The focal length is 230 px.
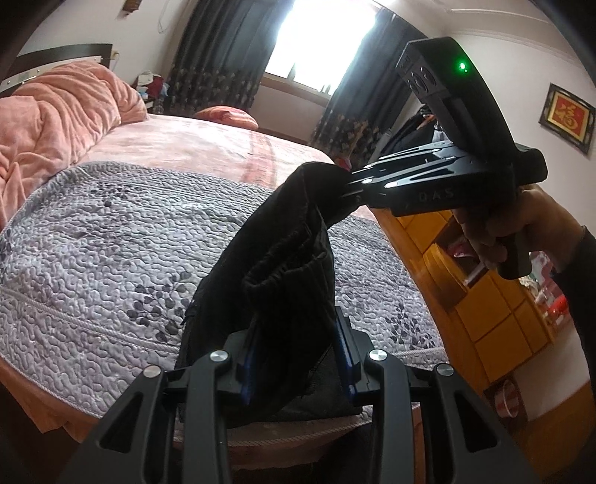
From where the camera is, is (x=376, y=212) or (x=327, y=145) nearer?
(x=376, y=212)

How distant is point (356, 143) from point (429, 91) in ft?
12.138

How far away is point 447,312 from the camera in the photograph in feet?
5.610

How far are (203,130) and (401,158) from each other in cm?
135.7

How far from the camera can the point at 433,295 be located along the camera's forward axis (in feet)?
5.941

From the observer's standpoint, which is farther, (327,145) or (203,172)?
(327,145)

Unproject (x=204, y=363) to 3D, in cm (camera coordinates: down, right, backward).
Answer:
(4.1, -3.4, -7.2)

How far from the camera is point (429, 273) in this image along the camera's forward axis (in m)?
1.930

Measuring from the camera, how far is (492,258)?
0.498 feet

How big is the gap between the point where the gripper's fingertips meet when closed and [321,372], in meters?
0.295

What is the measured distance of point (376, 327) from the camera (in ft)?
1.791

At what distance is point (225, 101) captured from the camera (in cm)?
249.5

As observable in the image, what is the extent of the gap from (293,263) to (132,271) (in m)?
0.444

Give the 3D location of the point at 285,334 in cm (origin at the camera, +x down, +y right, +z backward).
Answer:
(3.8, -0.5, -10.2)

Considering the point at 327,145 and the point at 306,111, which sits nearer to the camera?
the point at 306,111

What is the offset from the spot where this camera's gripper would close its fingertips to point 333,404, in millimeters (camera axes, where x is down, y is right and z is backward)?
(225, 63, -195)

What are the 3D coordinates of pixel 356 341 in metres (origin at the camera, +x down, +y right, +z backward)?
(0.038, 0.026, -0.090)

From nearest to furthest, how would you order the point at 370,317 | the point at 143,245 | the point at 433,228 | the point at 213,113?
the point at 143,245
the point at 370,317
the point at 213,113
the point at 433,228

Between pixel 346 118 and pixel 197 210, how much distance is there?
126.83 inches

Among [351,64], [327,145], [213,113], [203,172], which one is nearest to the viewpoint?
[203,172]

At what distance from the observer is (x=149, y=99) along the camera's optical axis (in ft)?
4.861

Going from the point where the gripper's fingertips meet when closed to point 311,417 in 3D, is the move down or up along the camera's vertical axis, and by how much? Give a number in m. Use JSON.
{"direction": "down", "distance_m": 0.234}

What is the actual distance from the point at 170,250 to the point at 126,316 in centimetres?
19.4

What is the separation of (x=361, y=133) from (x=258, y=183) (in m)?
3.064

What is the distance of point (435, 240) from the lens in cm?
199.5

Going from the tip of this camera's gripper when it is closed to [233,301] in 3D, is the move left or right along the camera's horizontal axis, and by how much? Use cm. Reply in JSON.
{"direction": "left", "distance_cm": 3.5}

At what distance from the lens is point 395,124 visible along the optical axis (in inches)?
121.47
